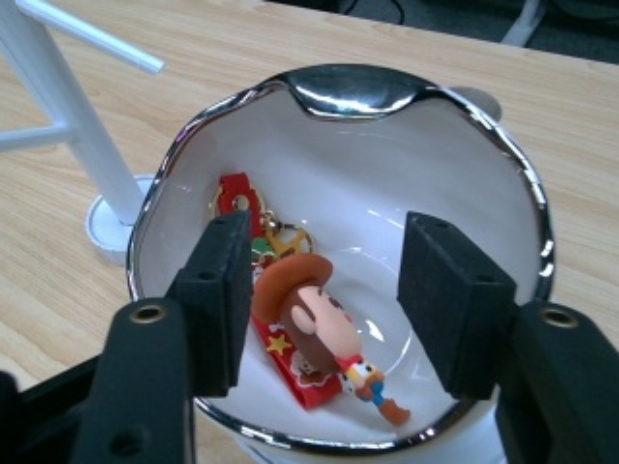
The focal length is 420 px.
measured distance the surface at column 461, row 118 to the surface at column 339, row 352: 9 cm.
sensor-to-surface at column 331, row 178 distance: 20 cm.
the surface at column 277, row 292 distance from the surface at column 474, row 147: 9 cm.
